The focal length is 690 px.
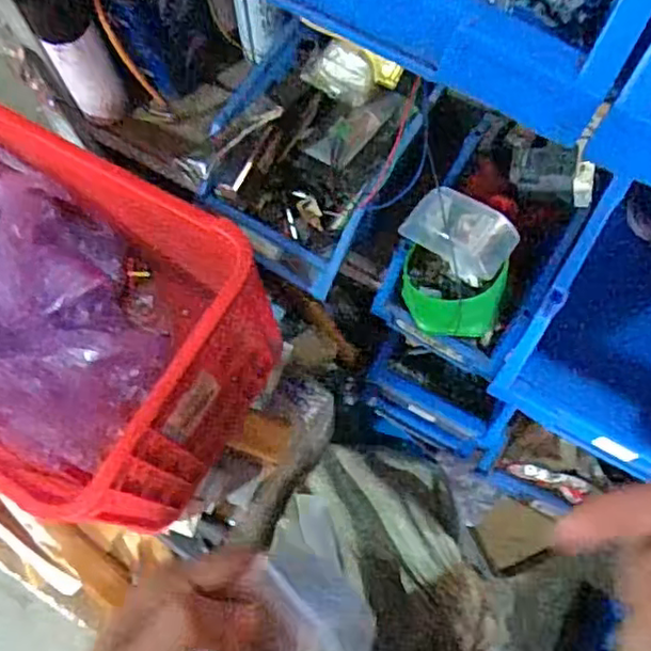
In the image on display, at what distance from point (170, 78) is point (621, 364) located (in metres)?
0.656

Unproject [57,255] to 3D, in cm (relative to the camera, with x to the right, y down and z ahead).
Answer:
(-34.6, -9.0, 88.9)

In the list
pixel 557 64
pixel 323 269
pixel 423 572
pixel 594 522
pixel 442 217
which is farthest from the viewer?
pixel 423 572

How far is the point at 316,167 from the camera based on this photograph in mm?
812

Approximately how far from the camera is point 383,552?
1.023 m

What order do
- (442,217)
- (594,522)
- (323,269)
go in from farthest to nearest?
(323,269)
(442,217)
(594,522)

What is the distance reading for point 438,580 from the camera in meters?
0.978

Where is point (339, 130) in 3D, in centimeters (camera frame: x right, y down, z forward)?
(1.6, -21.8, 77.0)

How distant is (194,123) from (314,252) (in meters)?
0.260

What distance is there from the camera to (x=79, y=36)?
0.772 m

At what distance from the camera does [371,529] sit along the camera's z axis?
1037mm

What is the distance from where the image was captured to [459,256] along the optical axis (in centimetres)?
68.4

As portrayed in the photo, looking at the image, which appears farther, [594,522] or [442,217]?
[442,217]

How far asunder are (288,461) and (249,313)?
1.060 ft

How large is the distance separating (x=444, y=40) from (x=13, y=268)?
2.199ft

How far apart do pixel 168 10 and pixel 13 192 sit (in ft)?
0.944

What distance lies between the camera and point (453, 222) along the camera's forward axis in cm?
69.2

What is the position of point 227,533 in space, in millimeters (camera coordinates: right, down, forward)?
(-143, 305, 1011)

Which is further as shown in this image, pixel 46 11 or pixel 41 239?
pixel 41 239

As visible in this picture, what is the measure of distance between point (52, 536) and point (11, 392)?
0.300 m

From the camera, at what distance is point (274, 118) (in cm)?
77.7

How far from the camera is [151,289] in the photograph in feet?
3.500

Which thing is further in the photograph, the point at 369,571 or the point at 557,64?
the point at 369,571
